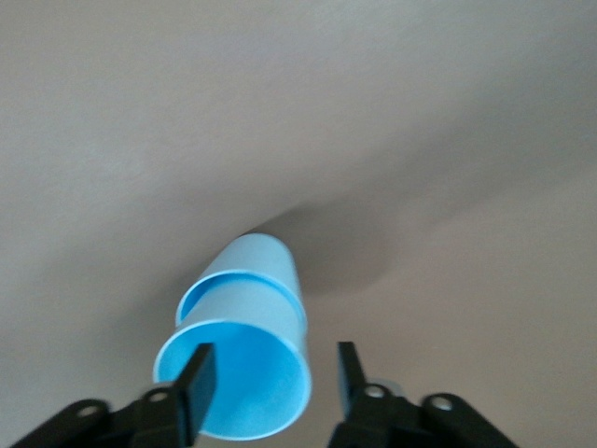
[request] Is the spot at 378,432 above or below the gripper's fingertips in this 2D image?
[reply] below
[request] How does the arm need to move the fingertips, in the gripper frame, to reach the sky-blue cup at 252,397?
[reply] 1 cm to the left / 3 cm down / 1 cm forward
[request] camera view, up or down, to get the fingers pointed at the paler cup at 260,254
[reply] up
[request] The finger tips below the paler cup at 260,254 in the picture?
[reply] yes
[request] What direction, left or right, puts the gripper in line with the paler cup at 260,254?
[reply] left
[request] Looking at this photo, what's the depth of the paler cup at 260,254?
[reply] 23 cm
